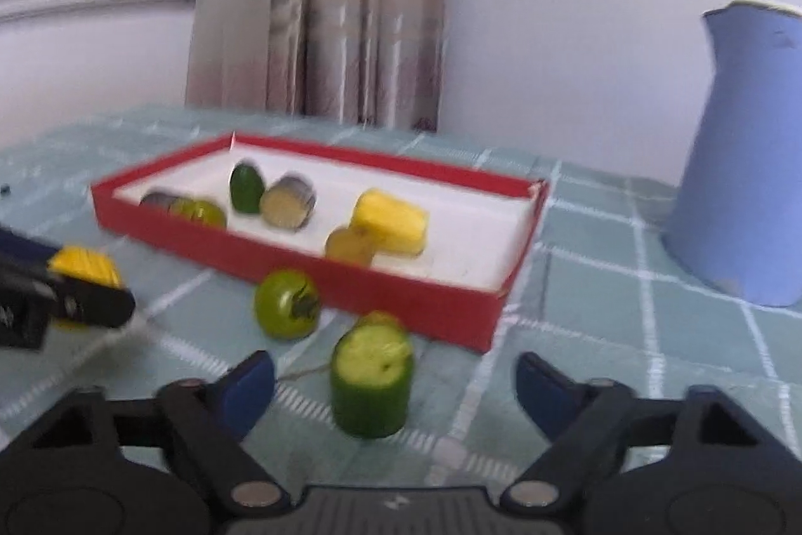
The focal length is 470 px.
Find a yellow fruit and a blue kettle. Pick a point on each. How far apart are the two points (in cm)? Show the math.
Yellow fruit: at (397, 226), depth ~ 29.5 cm
Blue kettle: at (753, 221), depth ~ 28.0 cm
Gap across the image ~ 26.9 cm
Depth gap = 29.5 - 28.0 = 1.5 cm
Distance = sqrt(gap across the image**2 + depth gap**2) = sqrt(26.9**2 + 1.5**2) = 26.9 cm
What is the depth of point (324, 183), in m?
0.426
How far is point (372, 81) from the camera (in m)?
1.104
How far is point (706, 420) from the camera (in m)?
0.072
